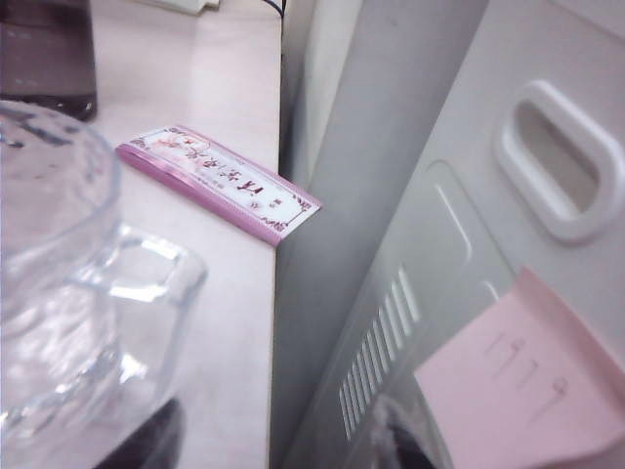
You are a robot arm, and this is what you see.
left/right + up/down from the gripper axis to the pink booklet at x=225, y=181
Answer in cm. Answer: 6 cm to the left, 3 cm down
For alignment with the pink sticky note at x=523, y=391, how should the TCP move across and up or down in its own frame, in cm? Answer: 9 cm to the right, 6 cm down
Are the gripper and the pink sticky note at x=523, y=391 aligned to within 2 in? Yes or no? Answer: no
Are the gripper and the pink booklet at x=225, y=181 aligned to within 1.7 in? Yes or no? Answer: no
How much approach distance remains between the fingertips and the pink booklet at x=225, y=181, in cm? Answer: around 21 cm
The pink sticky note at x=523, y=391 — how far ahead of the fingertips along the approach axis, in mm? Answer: around 57 mm
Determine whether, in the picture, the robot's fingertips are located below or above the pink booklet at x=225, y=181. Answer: below
